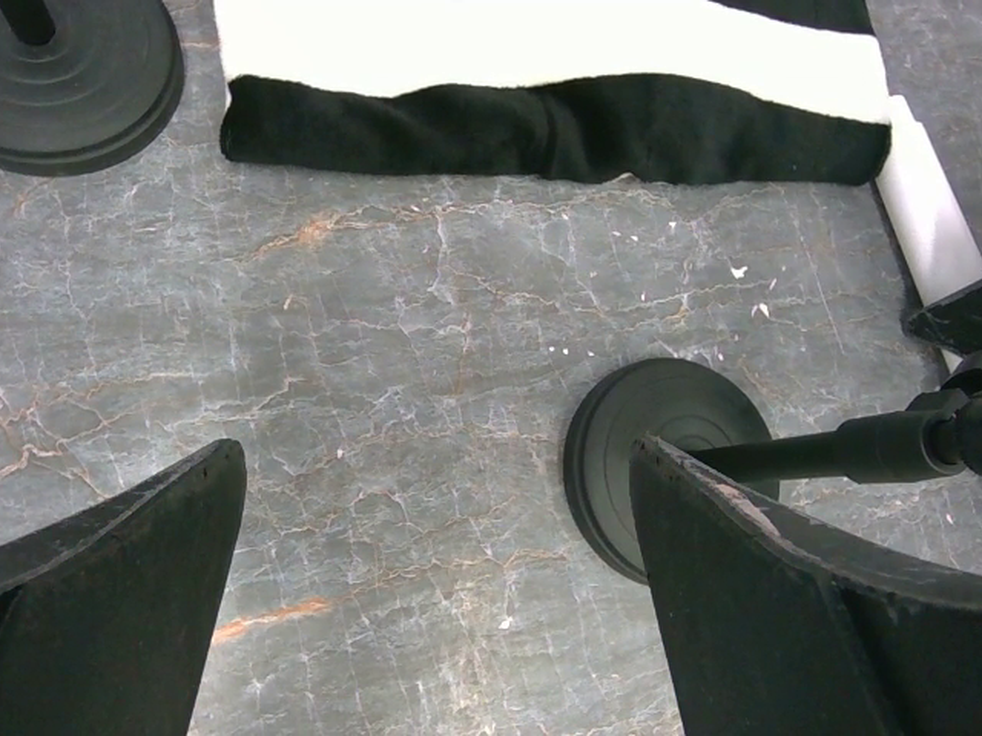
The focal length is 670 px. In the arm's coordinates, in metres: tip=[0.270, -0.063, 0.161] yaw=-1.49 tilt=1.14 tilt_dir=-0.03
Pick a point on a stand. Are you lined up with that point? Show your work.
Stand: pixel (42, 80)
Where the gripper would land if lowered straight down: (357, 493)
Gap right in the image ≈ -0.139 m
Gap up in the image ≈ 0.166 m
Image right, in the arm's axes = (cos(yaw), sin(yaw)) = (cos(-1.49), sin(-1.49)) = (0.081, -0.997)
Image up, in the arm's axes = (-sin(yaw), cos(yaw)) = (0.997, 0.081)
Move = gap right * image right + gap up * image up = -0.139 * (0.081, -0.997) + 0.166 * (0.997, 0.081) = (0.154, 0.152) m
New position = tip + move = (0.270, -0.063) + (0.154, 0.152) = (0.424, 0.089) m
Distance to move = sqrt(0.154^2 + 0.152^2) = 0.216 m
Lined up (within 0.02 m)? 0.216 >= 0.02, so no
